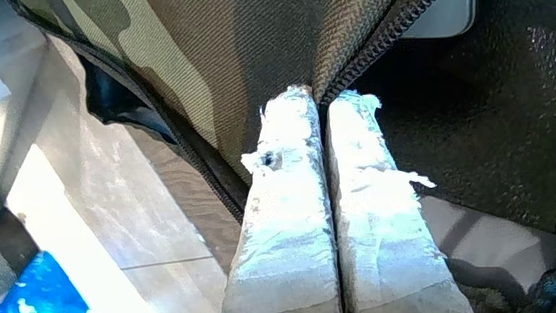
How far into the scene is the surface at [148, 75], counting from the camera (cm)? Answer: 22.0 cm.
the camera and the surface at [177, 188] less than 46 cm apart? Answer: No.
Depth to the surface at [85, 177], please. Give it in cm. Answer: 95.5 cm.
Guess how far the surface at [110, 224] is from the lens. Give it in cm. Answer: 101.5 cm.
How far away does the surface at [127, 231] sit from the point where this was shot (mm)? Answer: 953 mm.
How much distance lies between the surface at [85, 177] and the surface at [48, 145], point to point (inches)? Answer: 5.8 in.
